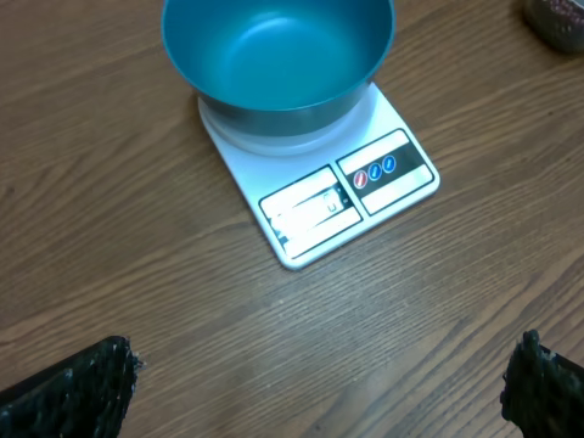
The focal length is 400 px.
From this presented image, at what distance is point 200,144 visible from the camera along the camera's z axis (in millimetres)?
369

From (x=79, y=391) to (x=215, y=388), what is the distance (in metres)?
0.23

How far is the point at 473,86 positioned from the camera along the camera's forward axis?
0.37 meters

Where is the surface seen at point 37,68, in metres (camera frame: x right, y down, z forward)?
(-0.251, -0.149, 0.412)

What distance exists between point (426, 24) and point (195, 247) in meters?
0.33

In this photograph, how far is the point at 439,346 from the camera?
292 millimetres

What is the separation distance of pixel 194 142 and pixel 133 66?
0.372ft

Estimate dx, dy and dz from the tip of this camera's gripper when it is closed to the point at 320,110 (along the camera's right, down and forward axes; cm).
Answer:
(1.2, -10.7, 16.9)

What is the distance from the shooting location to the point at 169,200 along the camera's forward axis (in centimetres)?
35.0

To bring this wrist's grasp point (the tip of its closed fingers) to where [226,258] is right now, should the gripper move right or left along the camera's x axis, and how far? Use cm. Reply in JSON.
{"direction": "left", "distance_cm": 6.0}

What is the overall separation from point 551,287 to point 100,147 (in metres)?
0.41

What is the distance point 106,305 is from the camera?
32.1 centimetres

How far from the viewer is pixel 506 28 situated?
0.40m

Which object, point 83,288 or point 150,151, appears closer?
point 83,288

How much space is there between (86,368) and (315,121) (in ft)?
0.76

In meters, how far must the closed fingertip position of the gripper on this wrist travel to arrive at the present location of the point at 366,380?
0.21

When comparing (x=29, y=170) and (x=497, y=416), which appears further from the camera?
(x=29, y=170)

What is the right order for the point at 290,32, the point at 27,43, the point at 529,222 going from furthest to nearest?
1. the point at 27,43
2. the point at 290,32
3. the point at 529,222

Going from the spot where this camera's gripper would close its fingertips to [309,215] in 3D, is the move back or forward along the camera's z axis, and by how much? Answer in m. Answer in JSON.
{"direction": "forward", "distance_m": 0.222}

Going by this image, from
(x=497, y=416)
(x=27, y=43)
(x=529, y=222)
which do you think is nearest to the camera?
(x=497, y=416)

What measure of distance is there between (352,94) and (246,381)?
8.61 inches

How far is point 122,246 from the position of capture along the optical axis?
338 millimetres

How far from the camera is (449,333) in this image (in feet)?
0.96

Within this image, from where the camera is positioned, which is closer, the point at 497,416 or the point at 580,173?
the point at 497,416

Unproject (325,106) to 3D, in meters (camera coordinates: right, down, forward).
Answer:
(0.022, -0.074, 0.259)

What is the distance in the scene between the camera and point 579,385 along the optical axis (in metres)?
0.07

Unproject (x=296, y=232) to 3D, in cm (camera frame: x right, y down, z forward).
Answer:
(0.4, 1.1, 31.3)
